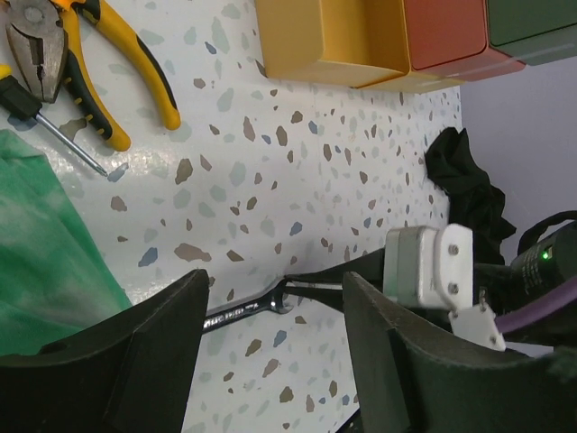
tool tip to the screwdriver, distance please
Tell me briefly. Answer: Around 15.3 cm to the screwdriver.
